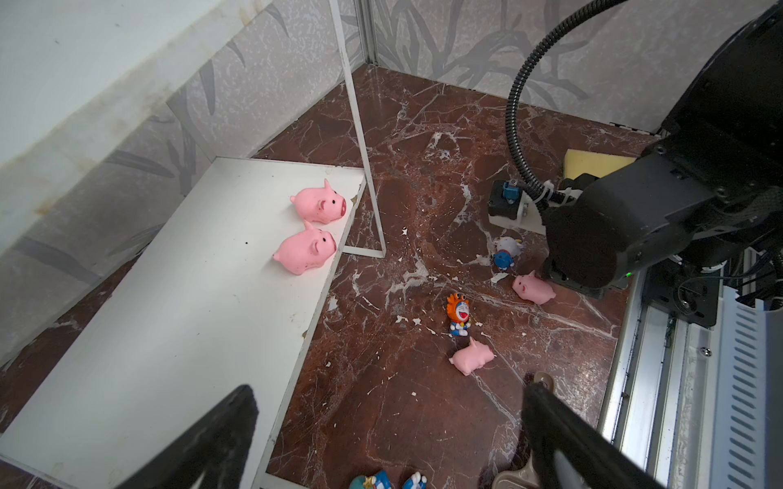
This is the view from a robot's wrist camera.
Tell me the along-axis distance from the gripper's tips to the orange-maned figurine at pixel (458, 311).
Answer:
around 8.4 inches
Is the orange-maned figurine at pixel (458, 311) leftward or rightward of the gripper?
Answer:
right
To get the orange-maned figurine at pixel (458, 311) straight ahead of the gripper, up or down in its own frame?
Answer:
down
